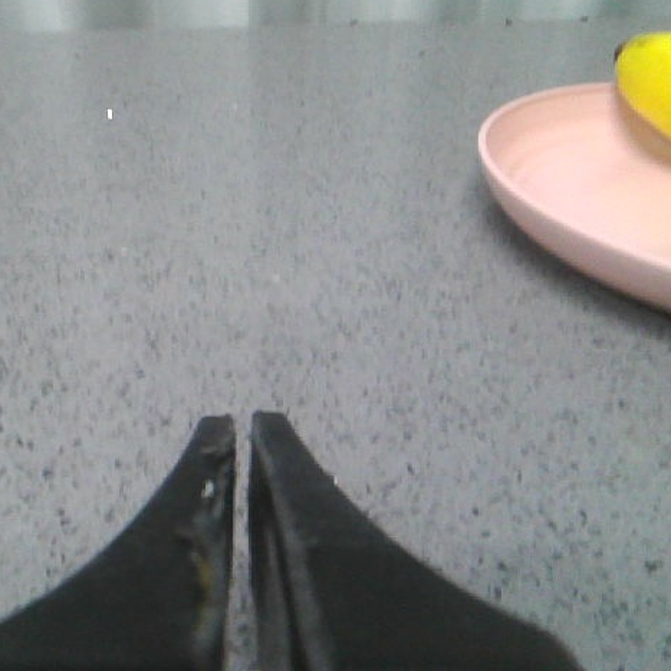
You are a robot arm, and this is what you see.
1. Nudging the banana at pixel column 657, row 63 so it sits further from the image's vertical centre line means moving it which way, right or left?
right
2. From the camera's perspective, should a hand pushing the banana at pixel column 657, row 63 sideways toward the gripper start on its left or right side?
right
